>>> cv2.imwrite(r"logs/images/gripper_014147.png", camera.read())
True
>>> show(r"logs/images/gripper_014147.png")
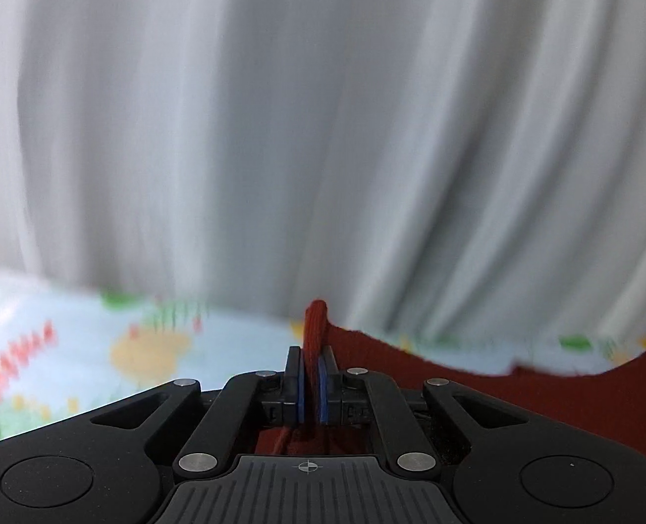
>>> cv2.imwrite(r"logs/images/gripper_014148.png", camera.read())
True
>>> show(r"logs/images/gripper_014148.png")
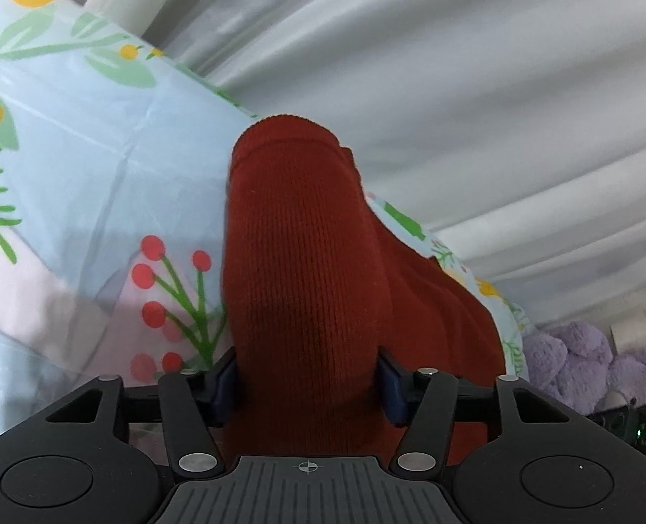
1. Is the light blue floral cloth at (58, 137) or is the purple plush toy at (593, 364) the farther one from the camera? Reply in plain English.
It's the purple plush toy.
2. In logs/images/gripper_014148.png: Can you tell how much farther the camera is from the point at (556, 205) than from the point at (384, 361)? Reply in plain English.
Something like 28.4 cm.
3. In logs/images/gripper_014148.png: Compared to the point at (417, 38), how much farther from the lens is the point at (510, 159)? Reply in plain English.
Roughly 11.3 cm.
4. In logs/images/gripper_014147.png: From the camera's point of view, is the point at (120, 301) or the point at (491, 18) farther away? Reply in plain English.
My answer is the point at (120, 301).
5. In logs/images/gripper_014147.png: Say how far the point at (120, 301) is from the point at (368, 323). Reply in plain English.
Straight line: 26.8 cm.
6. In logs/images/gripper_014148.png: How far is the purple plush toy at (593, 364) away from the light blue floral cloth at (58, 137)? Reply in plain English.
My estimate is 73.6 cm.
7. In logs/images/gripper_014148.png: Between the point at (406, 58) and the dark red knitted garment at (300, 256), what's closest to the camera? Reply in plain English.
The dark red knitted garment at (300, 256) is closer.
